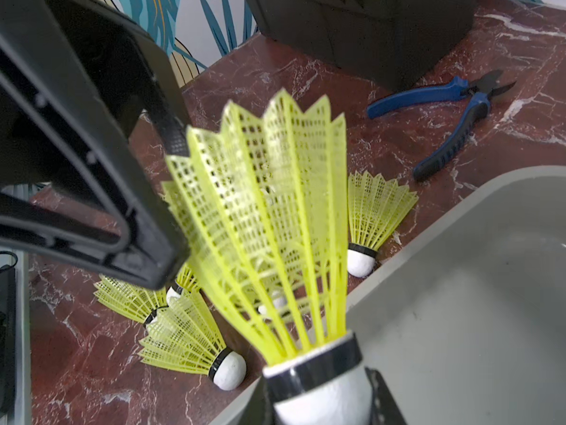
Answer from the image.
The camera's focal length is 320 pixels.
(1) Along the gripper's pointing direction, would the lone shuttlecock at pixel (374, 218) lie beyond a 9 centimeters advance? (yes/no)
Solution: Yes.
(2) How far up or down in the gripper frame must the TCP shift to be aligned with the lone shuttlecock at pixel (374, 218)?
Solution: Move 4.2 centimeters down.
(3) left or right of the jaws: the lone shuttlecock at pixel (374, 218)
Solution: For the lone shuttlecock at pixel (374, 218), it's right.
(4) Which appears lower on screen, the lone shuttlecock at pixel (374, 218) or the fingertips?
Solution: The fingertips are lower in the picture.
